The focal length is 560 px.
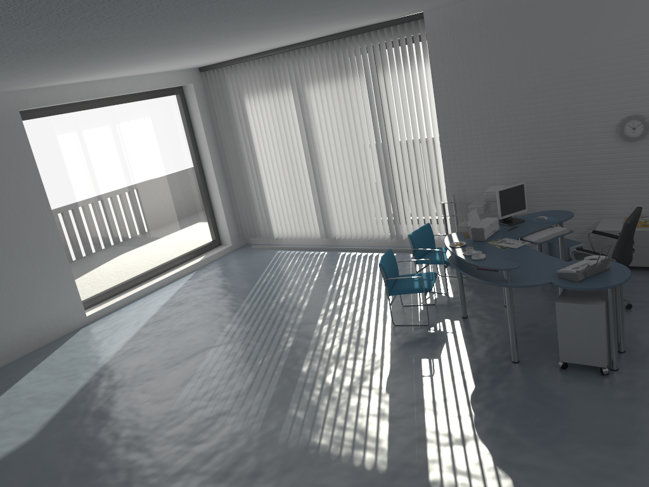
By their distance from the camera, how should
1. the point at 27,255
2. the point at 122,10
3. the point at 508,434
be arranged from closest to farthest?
the point at 122,10
the point at 508,434
the point at 27,255

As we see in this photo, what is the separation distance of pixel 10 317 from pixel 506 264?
5.98 metres

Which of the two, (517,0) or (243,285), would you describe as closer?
(517,0)

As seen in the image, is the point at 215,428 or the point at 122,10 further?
the point at 215,428

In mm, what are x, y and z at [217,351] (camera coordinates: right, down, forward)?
(-1189, 1196, 6220)

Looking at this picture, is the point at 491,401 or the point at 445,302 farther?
the point at 445,302

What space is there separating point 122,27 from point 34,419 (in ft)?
12.8

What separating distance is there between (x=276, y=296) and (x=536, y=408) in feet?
13.2

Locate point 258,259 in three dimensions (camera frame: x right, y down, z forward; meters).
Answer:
(-1.09, 0.26, 9.38)

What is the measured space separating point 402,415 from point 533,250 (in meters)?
2.02

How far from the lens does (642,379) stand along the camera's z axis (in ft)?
14.2

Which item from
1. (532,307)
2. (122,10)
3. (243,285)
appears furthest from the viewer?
(243,285)

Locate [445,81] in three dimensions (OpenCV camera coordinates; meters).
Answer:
(1.54, -2.06, 7.15)

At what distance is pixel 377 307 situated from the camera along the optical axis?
6.57 m

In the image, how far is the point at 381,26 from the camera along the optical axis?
292 inches

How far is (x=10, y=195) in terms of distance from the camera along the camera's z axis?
7.02 m

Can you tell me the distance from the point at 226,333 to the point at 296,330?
89 centimetres

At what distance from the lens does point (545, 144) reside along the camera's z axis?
22.1 ft

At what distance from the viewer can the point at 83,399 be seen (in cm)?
571

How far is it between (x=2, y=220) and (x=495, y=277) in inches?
231

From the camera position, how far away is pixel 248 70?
8906 millimetres

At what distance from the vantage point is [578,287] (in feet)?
14.2

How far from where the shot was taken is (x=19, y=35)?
11.0 ft
